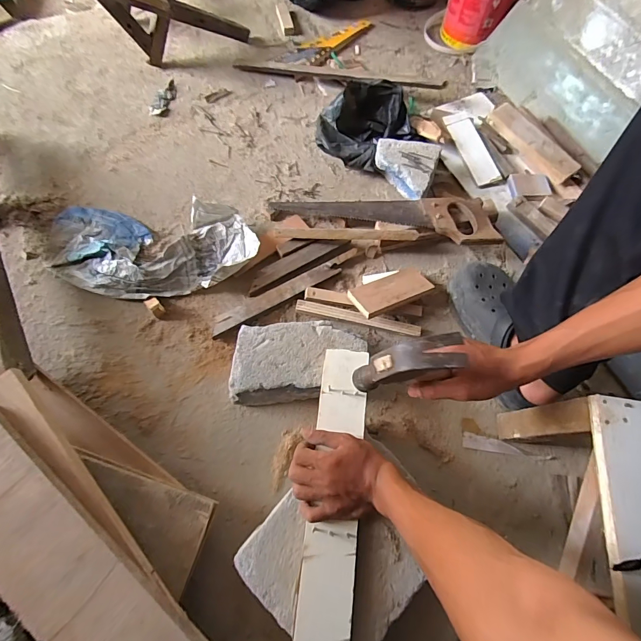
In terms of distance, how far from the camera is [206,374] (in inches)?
24.58

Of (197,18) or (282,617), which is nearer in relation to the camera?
(282,617)

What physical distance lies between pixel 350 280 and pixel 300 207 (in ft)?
0.578

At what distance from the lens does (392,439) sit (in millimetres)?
600

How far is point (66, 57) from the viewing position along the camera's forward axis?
2.828 ft

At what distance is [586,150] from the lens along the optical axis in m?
0.784

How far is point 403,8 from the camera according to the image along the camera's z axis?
103.4 cm

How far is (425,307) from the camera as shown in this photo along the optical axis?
2.264ft

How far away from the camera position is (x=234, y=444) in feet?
1.927

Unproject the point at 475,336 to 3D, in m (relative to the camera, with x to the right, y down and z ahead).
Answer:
(0.268, 0.028, 0.641)

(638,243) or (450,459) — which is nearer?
(638,243)

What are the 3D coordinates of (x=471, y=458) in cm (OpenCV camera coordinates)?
(24.2, 22.2, 59.7)

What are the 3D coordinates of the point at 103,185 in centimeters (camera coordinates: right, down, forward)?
(-43.4, -27.0, 74.5)

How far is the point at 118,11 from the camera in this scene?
73.7 centimetres

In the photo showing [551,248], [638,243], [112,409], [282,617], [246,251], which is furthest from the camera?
[246,251]

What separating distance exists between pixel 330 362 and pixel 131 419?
0.329 metres

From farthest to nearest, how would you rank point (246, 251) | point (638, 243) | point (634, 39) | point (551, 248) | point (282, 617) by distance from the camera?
1. point (634, 39)
2. point (246, 251)
3. point (551, 248)
4. point (282, 617)
5. point (638, 243)

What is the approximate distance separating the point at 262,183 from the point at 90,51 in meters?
0.547

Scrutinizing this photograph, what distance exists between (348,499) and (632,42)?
101.7 centimetres

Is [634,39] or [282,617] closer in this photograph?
[282,617]

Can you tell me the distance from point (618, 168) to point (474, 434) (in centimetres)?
41.8

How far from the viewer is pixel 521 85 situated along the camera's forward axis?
87.4cm

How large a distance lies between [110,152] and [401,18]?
84.1 centimetres
